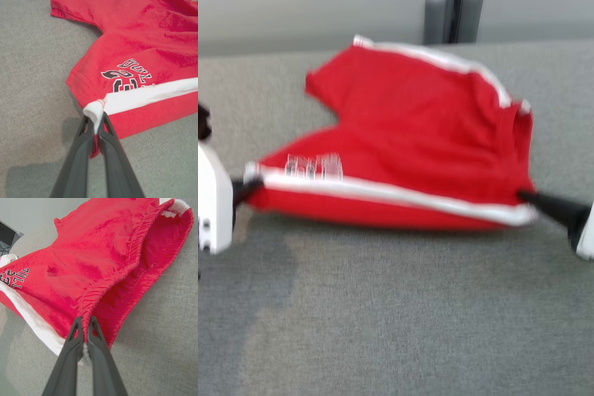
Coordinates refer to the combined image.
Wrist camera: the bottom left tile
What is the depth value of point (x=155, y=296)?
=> Looks like 17.9 cm.
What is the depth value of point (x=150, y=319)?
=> Looks like 17.1 cm.
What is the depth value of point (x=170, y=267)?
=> Looks like 18.5 cm.
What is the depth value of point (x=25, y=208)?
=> Looks like 69.2 cm.
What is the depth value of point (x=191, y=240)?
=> Looks like 19.3 cm.
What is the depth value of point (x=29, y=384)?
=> Looks like 22.4 cm.
